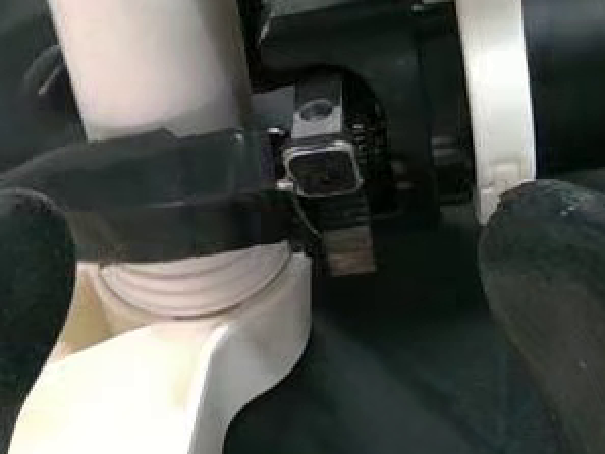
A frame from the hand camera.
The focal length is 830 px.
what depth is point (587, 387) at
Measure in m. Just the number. 0.085
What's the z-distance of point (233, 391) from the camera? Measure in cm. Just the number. 18.6
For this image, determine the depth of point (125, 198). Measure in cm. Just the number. 16.0
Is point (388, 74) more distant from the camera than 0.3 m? nope
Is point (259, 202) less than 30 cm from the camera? yep
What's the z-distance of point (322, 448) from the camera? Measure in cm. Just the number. 18.4
